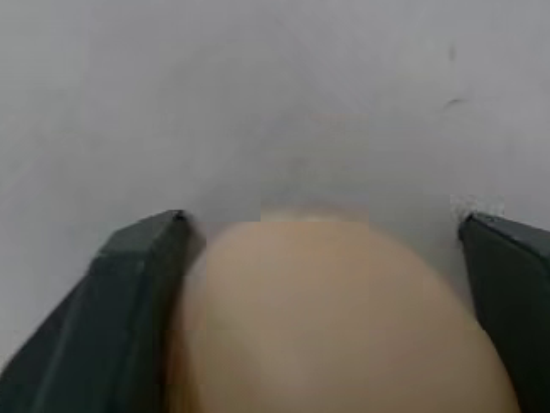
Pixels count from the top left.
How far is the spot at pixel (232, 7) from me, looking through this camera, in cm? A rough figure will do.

11 cm.

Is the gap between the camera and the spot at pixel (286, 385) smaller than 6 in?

Yes.

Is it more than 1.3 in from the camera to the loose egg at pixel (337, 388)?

Yes.

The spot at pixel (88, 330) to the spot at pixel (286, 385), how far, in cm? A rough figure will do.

2 cm.

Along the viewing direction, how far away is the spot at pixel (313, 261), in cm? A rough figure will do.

8 cm.

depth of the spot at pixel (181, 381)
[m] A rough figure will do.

0.08 m.

